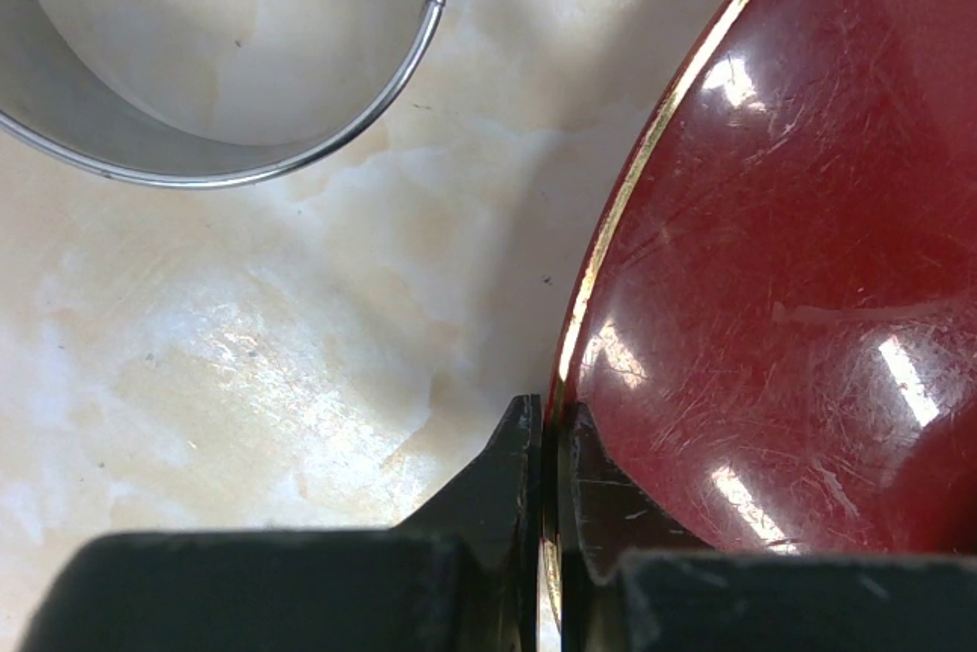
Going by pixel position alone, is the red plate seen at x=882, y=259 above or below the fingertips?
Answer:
The red plate seen at x=882, y=259 appears above the fingertips in the 2D image.
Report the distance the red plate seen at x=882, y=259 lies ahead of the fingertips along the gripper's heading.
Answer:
Roughly 0.028 metres ahead of the tips.
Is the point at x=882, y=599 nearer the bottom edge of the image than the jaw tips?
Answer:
Yes.
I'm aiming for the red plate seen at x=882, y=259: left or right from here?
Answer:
Should be right.
